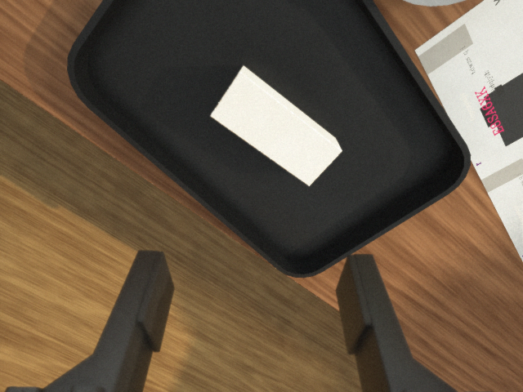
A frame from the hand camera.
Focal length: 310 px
the spot at pixel (468,313) vs the tray seen at (312,66), which is further away
The spot at pixel (468,313), it's more distant.
Estimate depth: the block seen at (275,127). (in cm)
That's 17.9 centimeters.
Depth of the spot at pixel (221,73) from the viewer? (in cm)
It's about 18.9 centimeters away.
What's the camera's distance to the spot at pixel (151,93)? (in cm)
The camera is 19.6 centimeters from the spot at pixel (151,93).
